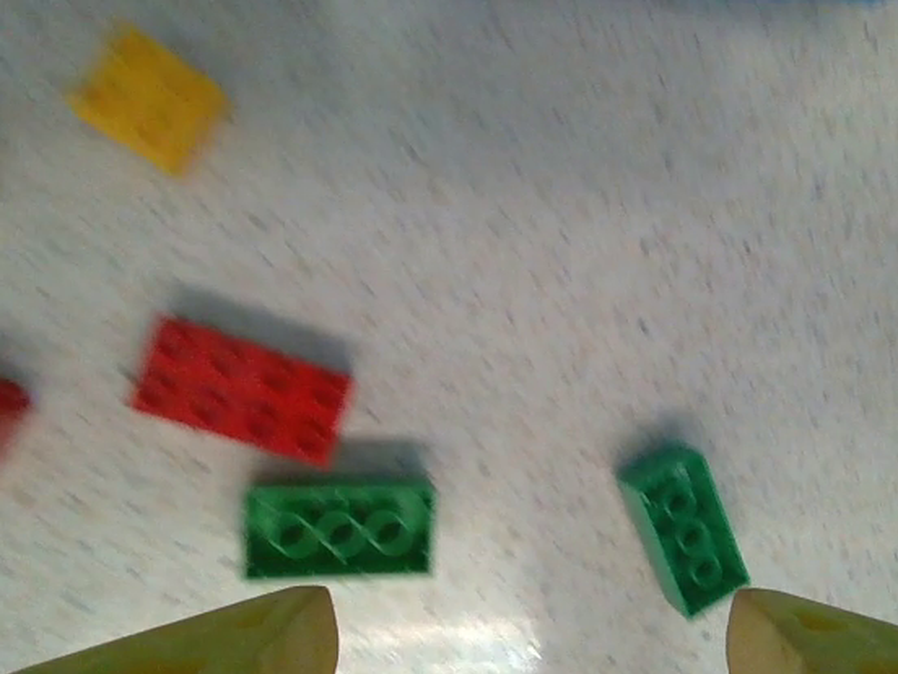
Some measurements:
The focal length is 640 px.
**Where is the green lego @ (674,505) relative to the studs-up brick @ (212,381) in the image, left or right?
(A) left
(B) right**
B

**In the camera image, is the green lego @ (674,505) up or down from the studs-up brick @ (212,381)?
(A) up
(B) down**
B

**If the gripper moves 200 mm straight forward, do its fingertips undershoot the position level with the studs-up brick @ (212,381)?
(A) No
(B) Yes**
A

